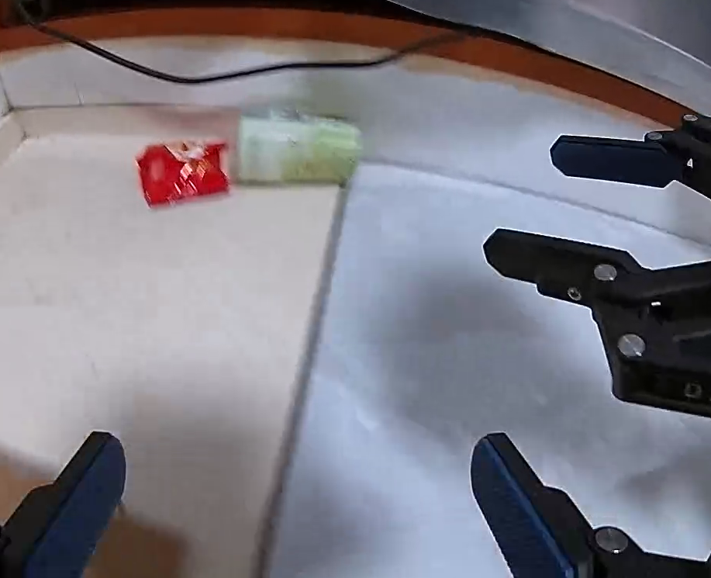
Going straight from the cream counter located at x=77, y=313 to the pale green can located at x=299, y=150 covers 8.5 inches.
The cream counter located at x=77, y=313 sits 11.9 inches from the camera.
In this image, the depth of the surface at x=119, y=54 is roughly 14.7 inches.
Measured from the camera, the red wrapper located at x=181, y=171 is 15.3 inches away.
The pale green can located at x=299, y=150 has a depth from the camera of 14.9 inches.
